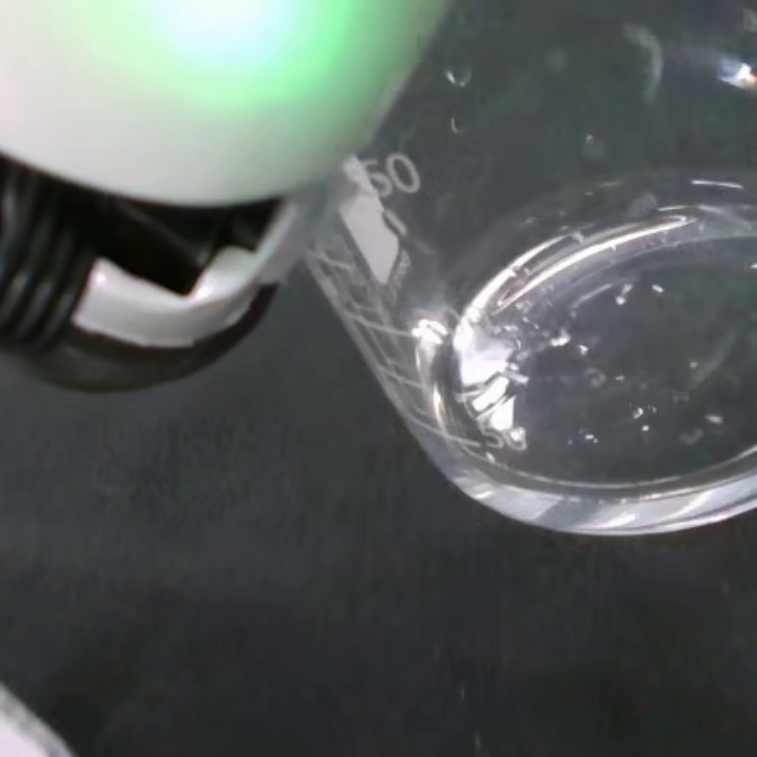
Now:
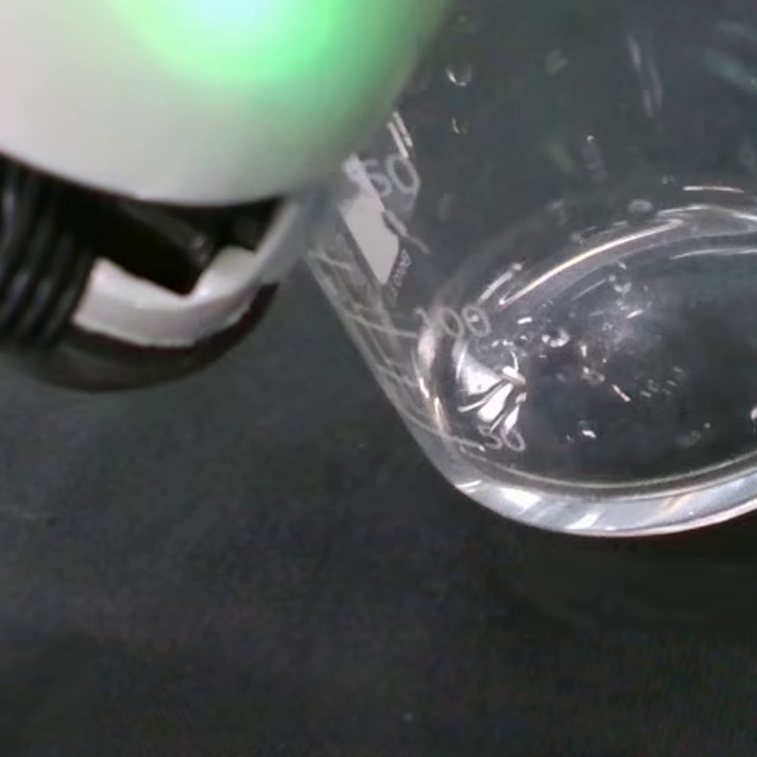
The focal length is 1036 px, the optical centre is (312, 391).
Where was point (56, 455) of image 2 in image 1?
[128, 439]
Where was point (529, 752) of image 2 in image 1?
[529, 674]
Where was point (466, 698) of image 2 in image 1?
[481, 636]
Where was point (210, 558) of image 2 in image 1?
[270, 528]
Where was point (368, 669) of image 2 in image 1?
[405, 615]
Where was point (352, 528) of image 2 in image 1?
[386, 504]
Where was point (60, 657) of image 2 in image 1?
[155, 607]
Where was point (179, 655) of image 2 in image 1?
[253, 605]
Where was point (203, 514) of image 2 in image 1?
[261, 492]
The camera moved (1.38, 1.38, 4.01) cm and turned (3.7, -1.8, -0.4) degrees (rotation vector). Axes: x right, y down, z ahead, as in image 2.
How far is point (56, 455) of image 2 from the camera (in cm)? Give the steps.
Same point in image 1: (128, 439)
Lens distortion: small
With the camera's turn undone = (128, 439) rotated by (-3.7, 1.8, 0.4) degrees = (160, 505)
Shift in x = 160 − 56 = 104 px
Pixels from centre = 160 − 312 = -152 px
Depth = (focal length × move right − pixels from centre × move ahead) ÷ shift = (1036 × 1.38 − (-152) × 4.01) ÷ 104 = (1429.68 − (-609.52)) ÷ 104 = 2039.2 ÷ 104 = 19.6 cm
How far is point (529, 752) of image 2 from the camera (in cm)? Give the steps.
Same point in image 1: (529, 674)
Lens distortion: small
With the camera's turn undone = (529, 674) rotated by (-3.7, 1.8, 0.4) degrees = (566, 751)
Shift in x = 566 − 529 = 37 px
Pixels from centre = 566 − 312 = 254 px
Depth = (focal length × move right − pixels from centre × move ahead) ÷ shift = (1036 × 1.38 − 254 × 4.01) ÷ 37 = (1429.68 − 1018.54) ÷ 37 = 411.14 ÷ 37 = 11.1 cm
